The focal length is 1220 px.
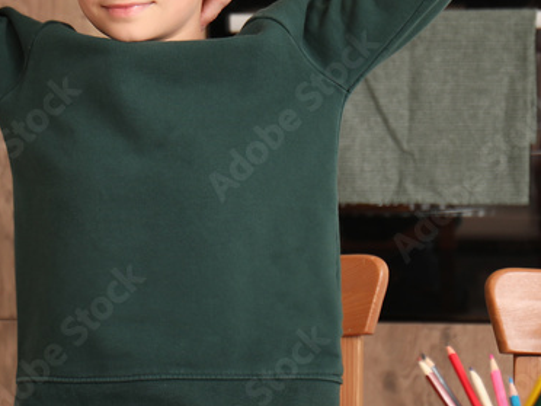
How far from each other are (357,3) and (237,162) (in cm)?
24

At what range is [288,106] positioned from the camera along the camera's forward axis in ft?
4.27

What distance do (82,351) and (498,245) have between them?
46.0 inches

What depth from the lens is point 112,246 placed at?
1232mm

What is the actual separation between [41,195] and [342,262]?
0.37 meters

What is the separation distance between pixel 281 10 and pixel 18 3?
972 millimetres

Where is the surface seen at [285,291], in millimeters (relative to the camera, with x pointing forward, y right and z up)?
(1258, 15, -90)

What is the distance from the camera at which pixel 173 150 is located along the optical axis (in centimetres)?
125

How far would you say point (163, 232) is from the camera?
4.05 ft

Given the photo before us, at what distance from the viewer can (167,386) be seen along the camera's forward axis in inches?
47.3

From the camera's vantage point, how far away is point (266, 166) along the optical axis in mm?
1281

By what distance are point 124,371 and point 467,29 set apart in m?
1.19

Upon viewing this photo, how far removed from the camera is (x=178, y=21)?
1329mm

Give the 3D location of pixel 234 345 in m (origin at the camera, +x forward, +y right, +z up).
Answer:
(1.22, -0.04, -0.14)

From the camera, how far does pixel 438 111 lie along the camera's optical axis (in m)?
2.19

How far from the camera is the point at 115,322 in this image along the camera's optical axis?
121 centimetres

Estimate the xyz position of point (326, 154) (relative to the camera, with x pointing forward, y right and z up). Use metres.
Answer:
(1.34, 0.06, 0.05)

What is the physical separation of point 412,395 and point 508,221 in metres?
0.35
